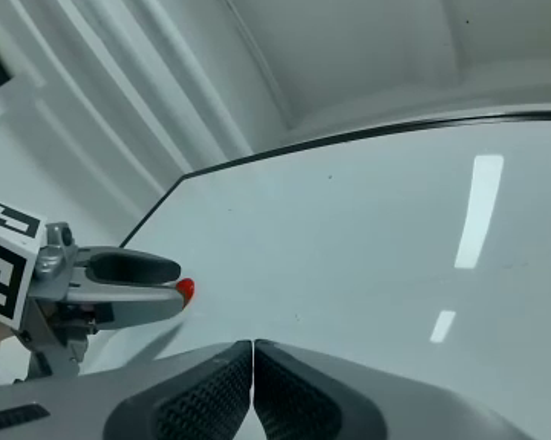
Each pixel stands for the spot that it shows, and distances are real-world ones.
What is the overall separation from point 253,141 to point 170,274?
1.501m

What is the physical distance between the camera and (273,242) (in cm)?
23.2

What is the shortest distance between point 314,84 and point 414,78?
0.739 meters

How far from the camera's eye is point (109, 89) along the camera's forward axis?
804 millimetres

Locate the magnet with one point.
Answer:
(185, 286)

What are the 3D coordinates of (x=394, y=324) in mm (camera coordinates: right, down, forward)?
(74, 64, 129)

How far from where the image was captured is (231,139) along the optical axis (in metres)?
0.787

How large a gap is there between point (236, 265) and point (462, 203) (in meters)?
0.213

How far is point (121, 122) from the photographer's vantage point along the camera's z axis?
3.011 ft

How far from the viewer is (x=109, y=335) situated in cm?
23.0

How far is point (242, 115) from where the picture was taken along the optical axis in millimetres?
1532

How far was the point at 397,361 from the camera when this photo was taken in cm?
11.3

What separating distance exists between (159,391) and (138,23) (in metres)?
0.932

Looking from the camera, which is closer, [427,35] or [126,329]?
[126,329]

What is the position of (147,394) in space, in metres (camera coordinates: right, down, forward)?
(-0.040, 0.056, 0.056)

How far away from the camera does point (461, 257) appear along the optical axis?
138mm

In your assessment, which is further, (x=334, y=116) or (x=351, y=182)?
(x=334, y=116)

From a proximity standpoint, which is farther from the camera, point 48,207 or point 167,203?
point 48,207
